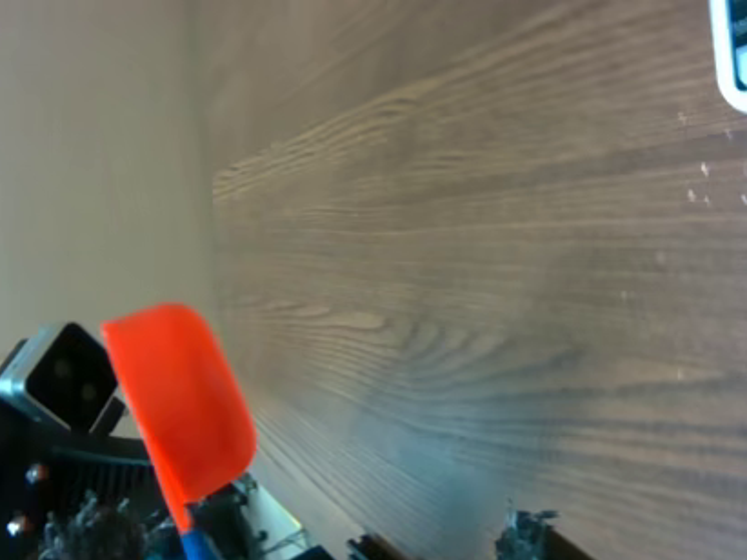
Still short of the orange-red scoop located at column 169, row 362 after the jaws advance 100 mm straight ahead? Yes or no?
No
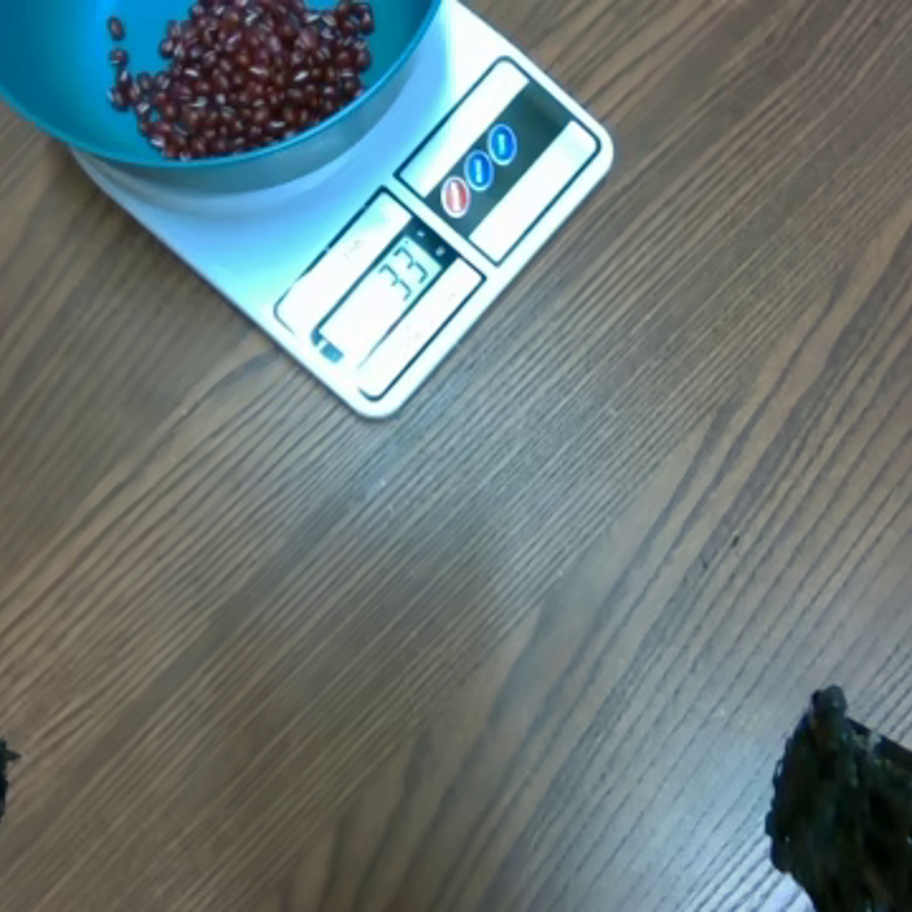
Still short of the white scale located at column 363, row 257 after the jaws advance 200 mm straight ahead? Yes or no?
Yes
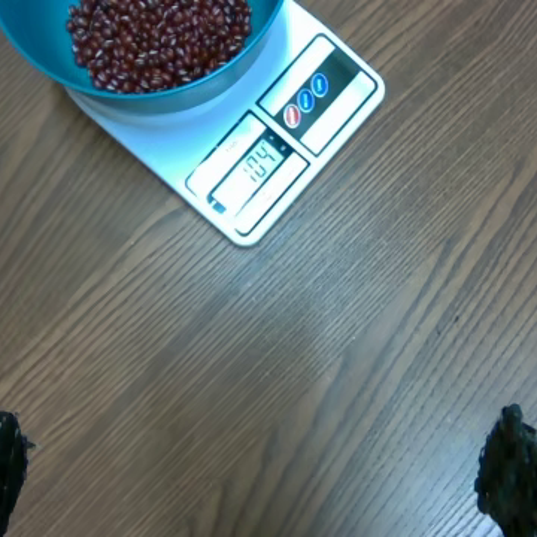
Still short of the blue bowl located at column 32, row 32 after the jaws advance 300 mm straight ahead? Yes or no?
No
